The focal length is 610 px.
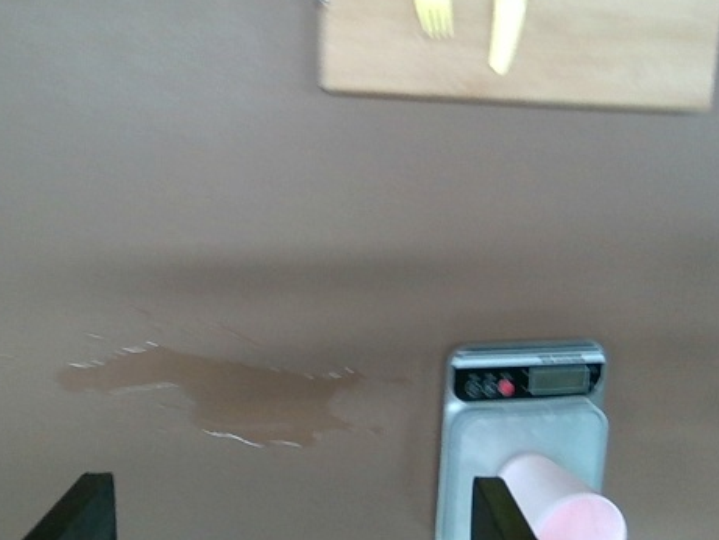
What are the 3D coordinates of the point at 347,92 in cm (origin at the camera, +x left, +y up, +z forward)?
(1.0, 13.5, 45.9)

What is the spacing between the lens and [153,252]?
45.4 centimetres

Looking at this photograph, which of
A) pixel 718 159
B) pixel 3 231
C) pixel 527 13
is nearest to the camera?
pixel 3 231

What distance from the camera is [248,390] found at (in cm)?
49.3

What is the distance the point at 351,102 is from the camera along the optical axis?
0.463 meters

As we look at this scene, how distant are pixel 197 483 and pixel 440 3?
16.79 inches

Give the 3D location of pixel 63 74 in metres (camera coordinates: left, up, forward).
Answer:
(0.210, 0.139, 0.415)

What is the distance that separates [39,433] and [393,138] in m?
0.362

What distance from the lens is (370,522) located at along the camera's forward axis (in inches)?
21.40

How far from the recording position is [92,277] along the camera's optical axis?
17.63 inches

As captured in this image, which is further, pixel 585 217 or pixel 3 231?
pixel 585 217

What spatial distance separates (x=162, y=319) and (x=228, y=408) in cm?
9.2

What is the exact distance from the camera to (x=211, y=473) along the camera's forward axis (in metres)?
0.501

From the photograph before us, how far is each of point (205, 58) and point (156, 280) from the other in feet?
0.556

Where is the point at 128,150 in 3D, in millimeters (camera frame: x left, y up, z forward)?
(170, 88, 435)

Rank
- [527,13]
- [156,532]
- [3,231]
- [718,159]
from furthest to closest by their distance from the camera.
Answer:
[718,159]
[156,532]
[527,13]
[3,231]

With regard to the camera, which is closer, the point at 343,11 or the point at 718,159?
the point at 343,11

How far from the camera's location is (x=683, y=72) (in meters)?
0.512

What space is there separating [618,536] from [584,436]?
3.70 inches

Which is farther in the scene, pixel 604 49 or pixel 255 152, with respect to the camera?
pixel 604 49

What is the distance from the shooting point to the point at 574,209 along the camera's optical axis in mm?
523

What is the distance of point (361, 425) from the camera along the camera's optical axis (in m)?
0.521

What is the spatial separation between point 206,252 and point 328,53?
0.176 meters
